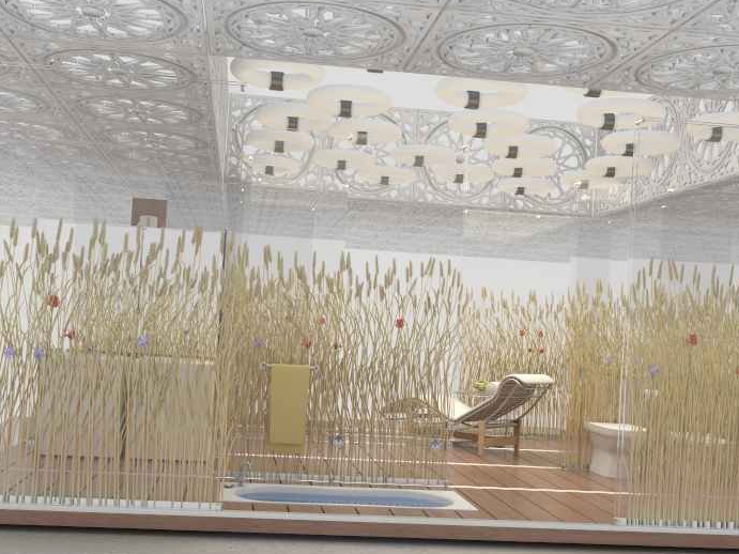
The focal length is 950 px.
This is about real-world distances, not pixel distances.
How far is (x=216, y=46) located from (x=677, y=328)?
11.1ft

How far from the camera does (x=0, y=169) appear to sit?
557cm

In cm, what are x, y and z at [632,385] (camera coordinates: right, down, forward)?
(167, 69, 605)

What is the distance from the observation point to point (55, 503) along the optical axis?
18.1 feet

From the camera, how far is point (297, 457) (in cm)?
697

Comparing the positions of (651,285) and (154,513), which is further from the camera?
(651,285)

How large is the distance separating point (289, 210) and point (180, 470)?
2.24 meters

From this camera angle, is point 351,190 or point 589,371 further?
point 589,371

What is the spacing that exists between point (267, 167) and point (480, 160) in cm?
593

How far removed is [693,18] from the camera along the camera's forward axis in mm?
4820

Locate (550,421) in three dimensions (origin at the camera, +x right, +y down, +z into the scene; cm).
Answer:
(212, 170, 1112)

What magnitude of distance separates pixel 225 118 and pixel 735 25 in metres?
2.87

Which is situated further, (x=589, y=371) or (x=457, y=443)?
(x=457, y=443)

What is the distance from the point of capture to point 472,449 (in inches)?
376

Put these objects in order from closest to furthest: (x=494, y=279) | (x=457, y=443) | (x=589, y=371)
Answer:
(x=589, y=371) < (x=457, y=443) < (x=494, y=279)

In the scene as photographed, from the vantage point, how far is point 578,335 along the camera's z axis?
8609 millimetres

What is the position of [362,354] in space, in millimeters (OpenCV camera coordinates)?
(-57, 581, 7074)

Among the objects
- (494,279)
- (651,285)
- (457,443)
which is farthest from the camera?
(494,279)

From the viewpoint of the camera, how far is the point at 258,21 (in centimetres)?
593

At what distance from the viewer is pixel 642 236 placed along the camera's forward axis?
610 centimetres

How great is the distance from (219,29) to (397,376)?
2.95 metres

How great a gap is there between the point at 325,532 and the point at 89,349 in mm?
1809

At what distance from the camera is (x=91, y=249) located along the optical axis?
18.4ft
